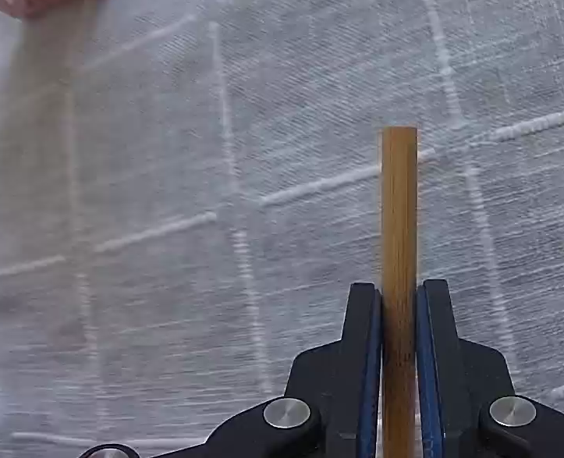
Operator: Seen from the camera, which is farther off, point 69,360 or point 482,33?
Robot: Point 69,360
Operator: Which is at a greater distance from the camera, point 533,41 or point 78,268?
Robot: Point 78,268
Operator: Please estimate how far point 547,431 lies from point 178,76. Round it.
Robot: 5 inches
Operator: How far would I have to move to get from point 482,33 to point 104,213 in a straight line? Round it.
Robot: 5 inches
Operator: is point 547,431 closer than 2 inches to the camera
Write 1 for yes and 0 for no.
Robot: 0
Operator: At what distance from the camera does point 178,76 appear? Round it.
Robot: 6 inches
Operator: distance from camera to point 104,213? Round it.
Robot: 6 inches
